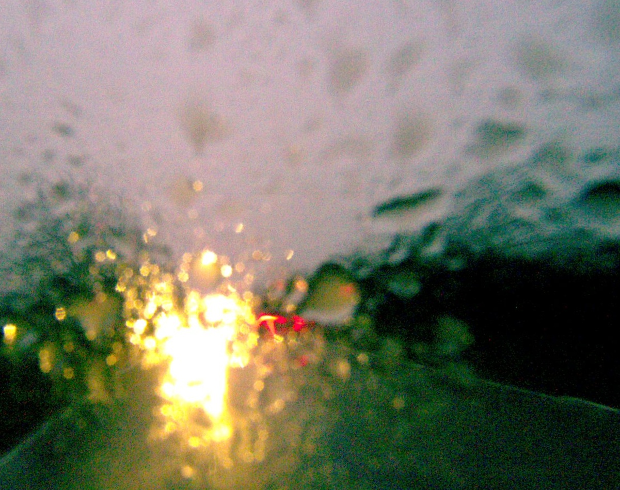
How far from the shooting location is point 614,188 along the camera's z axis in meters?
15.1

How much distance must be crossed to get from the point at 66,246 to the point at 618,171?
21383 millimetres

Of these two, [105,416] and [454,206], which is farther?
[454,206]

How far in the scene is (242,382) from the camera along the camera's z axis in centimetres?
1022

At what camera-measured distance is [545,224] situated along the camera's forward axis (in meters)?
23.5

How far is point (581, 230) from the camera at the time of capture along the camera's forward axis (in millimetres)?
14904

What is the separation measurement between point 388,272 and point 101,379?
2072 centimetres

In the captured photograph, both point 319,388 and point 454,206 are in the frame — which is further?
point 454,206

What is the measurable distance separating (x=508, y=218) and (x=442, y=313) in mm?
4928

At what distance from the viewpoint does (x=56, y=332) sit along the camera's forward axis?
18.5 metres

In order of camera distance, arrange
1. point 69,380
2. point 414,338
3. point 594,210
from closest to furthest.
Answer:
point 69,380 < point 594,210 < point 414,338

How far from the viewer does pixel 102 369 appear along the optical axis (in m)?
14.0

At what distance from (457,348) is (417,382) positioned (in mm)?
7939

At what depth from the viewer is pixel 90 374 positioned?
12.9 meters

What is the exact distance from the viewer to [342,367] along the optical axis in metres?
13.1

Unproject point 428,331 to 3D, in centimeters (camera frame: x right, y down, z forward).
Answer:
(476, 378, 2136)

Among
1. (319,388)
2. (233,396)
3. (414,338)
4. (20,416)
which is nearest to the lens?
(20,416)

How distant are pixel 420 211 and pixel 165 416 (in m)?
19.3

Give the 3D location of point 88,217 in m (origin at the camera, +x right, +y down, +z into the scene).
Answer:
(-12.11, -1.65, 24.11)

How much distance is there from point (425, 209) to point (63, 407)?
63.3ft

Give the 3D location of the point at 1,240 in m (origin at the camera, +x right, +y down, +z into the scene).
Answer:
(-12.13, -0.35, 16.59)

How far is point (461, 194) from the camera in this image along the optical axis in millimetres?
21992

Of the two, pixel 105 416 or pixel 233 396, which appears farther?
pixel 233 396
